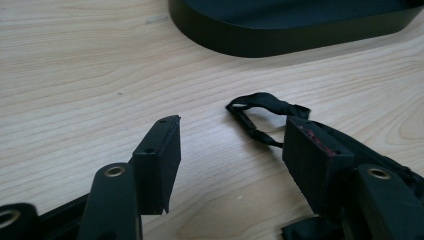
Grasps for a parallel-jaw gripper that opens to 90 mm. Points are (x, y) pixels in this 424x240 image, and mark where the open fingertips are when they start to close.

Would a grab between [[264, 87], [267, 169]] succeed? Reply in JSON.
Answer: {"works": true}

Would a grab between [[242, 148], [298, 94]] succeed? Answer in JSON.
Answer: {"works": true}

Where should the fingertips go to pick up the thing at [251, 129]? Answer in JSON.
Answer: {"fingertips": [[224, 156], [292, 86]]}

